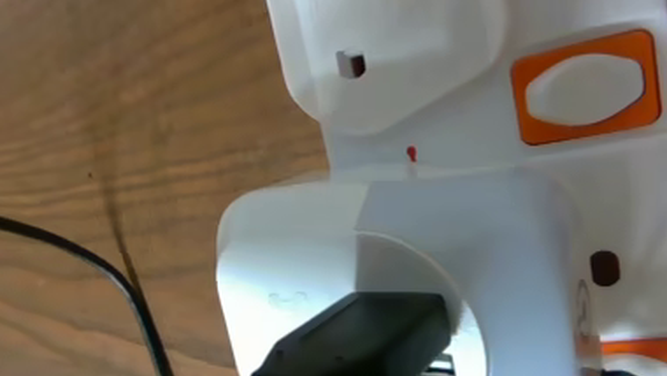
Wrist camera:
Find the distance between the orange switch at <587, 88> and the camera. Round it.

4 in.

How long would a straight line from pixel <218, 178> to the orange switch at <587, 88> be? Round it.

5 in.

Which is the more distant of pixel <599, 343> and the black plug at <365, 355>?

Pixel <599, 343>.

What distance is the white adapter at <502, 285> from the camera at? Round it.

3 in.

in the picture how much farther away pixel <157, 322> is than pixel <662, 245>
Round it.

5 in.

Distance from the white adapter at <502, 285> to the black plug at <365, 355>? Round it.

1 in.

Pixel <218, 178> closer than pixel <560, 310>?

No.

